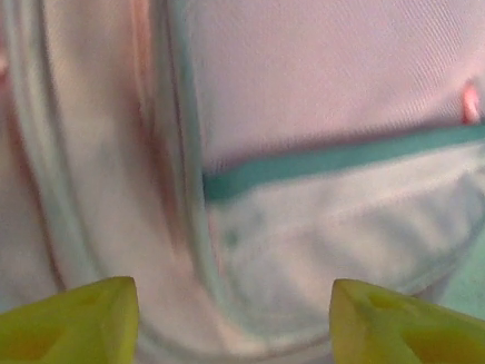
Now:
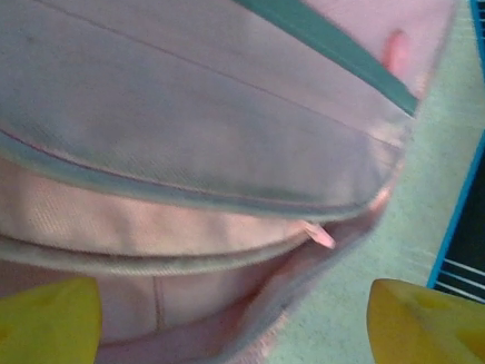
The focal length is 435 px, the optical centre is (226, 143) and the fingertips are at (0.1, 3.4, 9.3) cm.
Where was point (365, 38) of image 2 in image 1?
[445, 111]
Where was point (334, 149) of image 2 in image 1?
[447, 203]
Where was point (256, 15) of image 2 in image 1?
[374, 169]
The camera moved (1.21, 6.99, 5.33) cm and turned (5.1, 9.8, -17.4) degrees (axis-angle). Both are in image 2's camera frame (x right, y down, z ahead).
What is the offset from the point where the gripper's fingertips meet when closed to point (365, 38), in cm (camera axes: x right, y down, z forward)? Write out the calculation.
Same point in image 1: (445, 111)
Lens distortion: small
Corrected for the turn = (445, 111) rotated by (-5.1, -9.8, 17.4) degrees = (354, 202)
Shift in y = 202 - 38 = 164 px
Pixels from centre = 202 - 143 = 59 px
Depth = (focal length * move down - pixels from centre * move ahead) / shift = (435 * 6.99 - 59 * 5.33) / 164 = (3040.65 - 314.47) / 164 = 2726.18 / 164 = 16.6 cm
Right of the camera = (x - centre x) * depth / focal length = (365 - 226) * 16.6 / 435 = 5.3 cm
Down from the camera = (y - centre y) * depth / focal length = (38 - 143) * 16.6 / 435 = -4.0 cm
From the fingertips = (right, down, depth) - fingertips = (5.3, -4.0, 16.6) - (0.1, 3.4, 9.3) = (5.2, -7.4, 7.3) cm
If I closed now, would that point be between the fingertips? no
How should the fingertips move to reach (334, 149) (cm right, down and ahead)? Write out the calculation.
Same point in image 1: (447, 203)
Lens distortion: small
Corrected for the turn = (447, 203) rotated by (-5.1, -9.8, 17.4) degrees = (333, 288)
Shift in y = 288 - 149 = 139 px
Pixels from centre = 288 - 143 = 145 px
Depth = (focal length * move down - pixels from centre * move ahead) / shift = (435 * 6.99 - 145 * 5.33) / 139 = (3040.65 - 772.85) / 139 = 2267.8 / 139 = 16.3 cm
Right of the camera = (x - centre x) * depth / focal length = (334 - 226) * 16.3 / 435 = 4.0 cm
Down from the camera = (y - centre y) * depth / focal length = (149 - 143) * 16.3 / 435 = 0.2 cm
From the fingertips = (right, down, depth) - fingertips = (4.0, 0.2, 16.3) - (0.1, 3.4, 9.3) = (3.9, -3.2, 7.0) cm
If I closed now, would that point be between the fingertips? no
